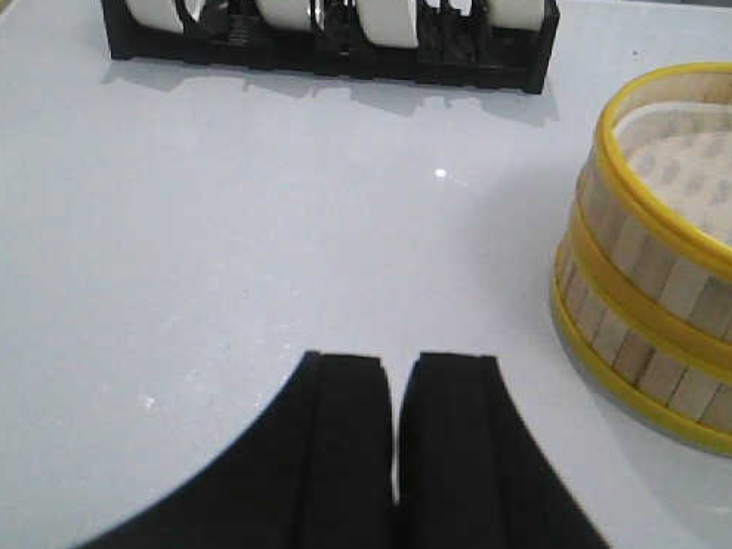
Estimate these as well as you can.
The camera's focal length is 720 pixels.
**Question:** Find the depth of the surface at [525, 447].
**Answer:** 9.2 cm or so.

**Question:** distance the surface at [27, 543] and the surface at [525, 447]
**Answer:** 33.3 cm or so.

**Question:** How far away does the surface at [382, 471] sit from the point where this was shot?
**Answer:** Roughly 8.8 cm from the viewpoint.

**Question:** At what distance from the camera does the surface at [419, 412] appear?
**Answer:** Depth: 10.0 cm.

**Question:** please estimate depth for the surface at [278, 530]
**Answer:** It's roughly 7.4 cm from the lens.

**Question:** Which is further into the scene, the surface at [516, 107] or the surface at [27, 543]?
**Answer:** That would be the surface at [516, 107].

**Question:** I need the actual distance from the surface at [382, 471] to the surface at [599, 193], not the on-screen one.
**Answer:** roughly 34.2 cm

